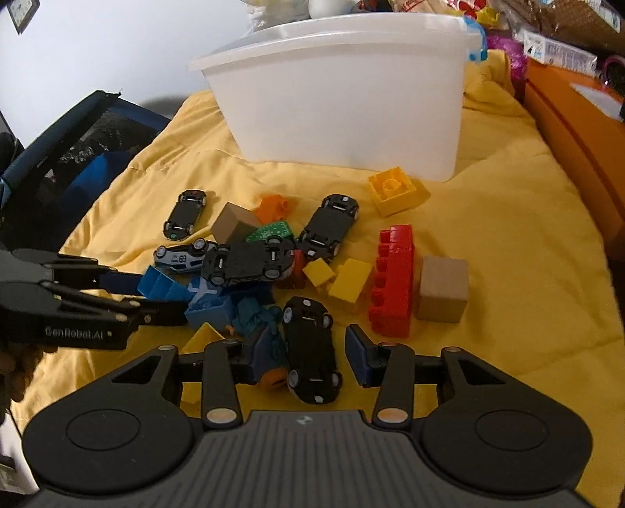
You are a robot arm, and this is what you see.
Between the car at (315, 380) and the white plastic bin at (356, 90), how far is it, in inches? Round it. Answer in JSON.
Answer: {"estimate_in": 8}
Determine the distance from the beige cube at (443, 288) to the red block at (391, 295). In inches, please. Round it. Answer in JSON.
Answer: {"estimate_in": 1}
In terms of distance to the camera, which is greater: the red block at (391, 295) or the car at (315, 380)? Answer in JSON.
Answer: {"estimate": "red block"}
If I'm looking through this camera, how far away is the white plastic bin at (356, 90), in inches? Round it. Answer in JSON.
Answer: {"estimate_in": 8}
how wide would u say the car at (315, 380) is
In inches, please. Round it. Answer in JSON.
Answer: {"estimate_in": 1}
